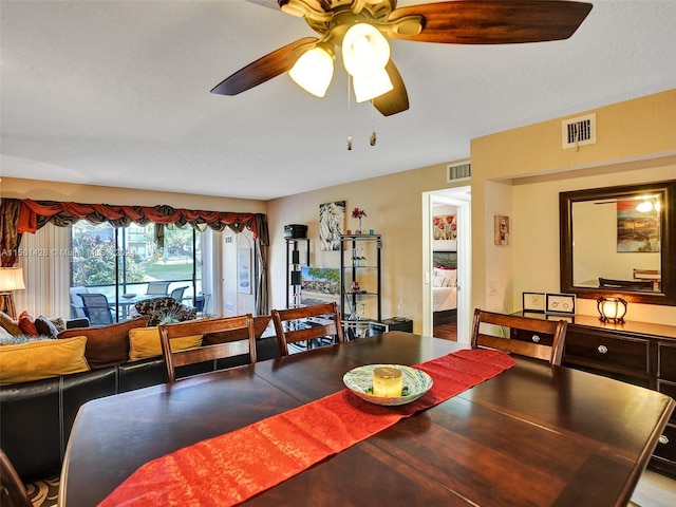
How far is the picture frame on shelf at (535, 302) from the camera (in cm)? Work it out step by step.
Opposite edges: (521, 302), (546, 302)
True size: about 20.3 cm
Size in the image = 546 - 521 = 25 px
Focal length: about 350 px
Depth = focal length * true size / size in the image = 350 * 20.3 / 25 = 284.2 cm
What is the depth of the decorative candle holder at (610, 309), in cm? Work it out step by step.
Opposite edges: (596, 307), (627, 307)
True size: about 22.7 cm
Size in the image = 627 - 596 = 31 px
Depth = focal length * true size / size in the image = 350 * 22.7 / 31 = 256.3 cm
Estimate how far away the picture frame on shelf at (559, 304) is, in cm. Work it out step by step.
Opposite edges: (545, 303), (575, 303)
True size: about 23.7 cm
Size in the image = 575 - 545 = 30 px
Depth = focal length * true size / size in the image = 350 * 23.7 / 30 = 276.5 cm
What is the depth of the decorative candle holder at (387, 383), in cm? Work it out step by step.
Opposite edges: (387, 365), (387, 397)
True size: about 11.1 cm
Size in the image = 397 - 365 = 32 px
Depth = focal length * true size / size in the image = 350 * 11.1 / 32 = 121.4 cm
